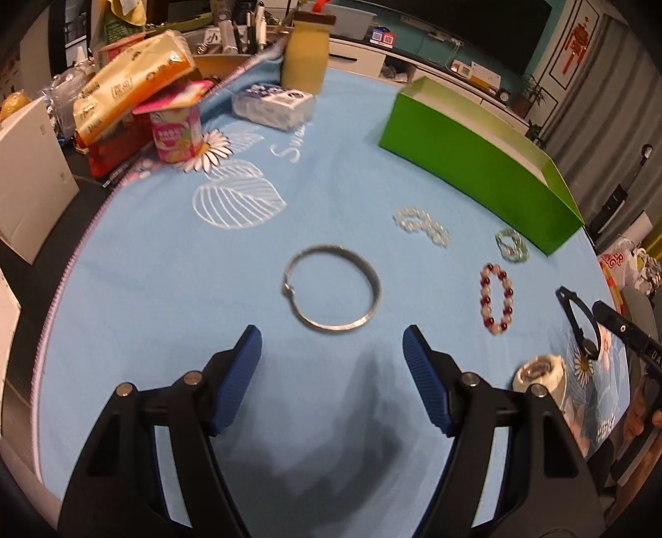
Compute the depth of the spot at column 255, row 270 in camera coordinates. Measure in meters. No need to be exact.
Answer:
Approx. 0.16m
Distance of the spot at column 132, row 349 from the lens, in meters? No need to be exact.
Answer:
Approx. 0.11m
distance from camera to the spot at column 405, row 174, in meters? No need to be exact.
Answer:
Approx. 0.25m
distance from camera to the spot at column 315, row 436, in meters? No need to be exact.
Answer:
Approx. 0.11m
